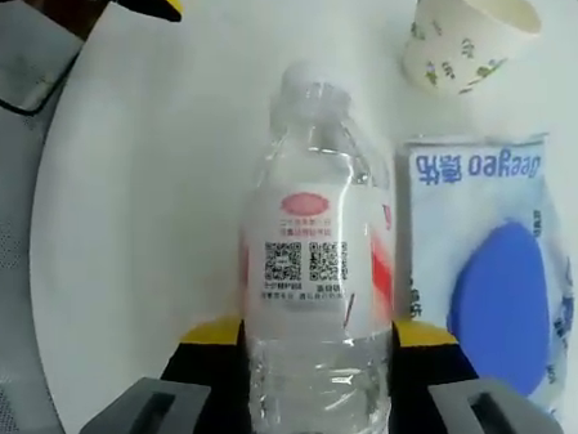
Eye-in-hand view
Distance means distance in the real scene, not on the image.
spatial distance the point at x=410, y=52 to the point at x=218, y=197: 5.7 inches.
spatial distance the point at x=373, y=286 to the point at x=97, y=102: 9.0 inches.
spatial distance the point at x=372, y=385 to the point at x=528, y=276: 4.5 inches.
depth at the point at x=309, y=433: 2.9 inches.
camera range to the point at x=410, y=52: 5.3 inches.
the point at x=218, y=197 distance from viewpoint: 5.6 inches.
